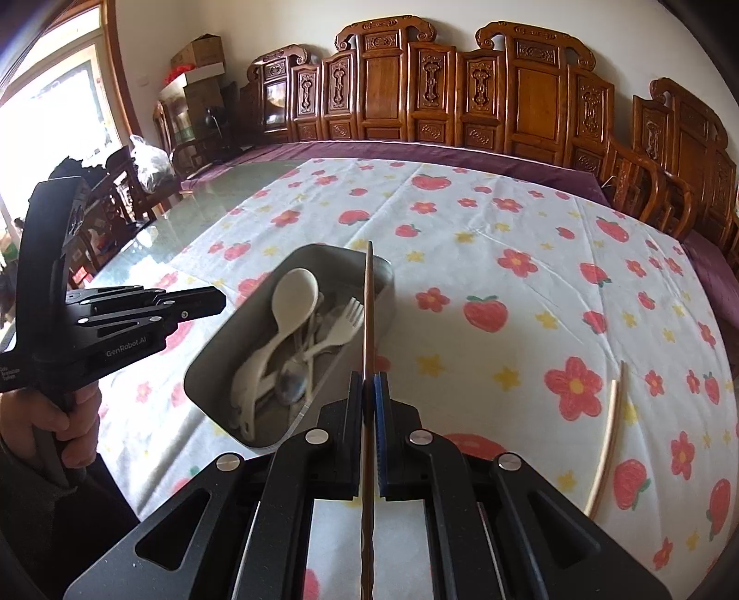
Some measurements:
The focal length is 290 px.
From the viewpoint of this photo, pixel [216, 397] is 24.3 cm away.
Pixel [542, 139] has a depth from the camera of 84.3 cm.
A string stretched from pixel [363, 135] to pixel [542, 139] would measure 84.8 cm.
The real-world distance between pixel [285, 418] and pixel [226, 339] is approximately 9.3 cm.
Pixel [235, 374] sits 25.1 cm from the camera.
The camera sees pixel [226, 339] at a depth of 24.7 cm.
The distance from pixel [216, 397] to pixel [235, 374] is 3.2 cm.
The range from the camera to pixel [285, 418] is 23.2 cm.
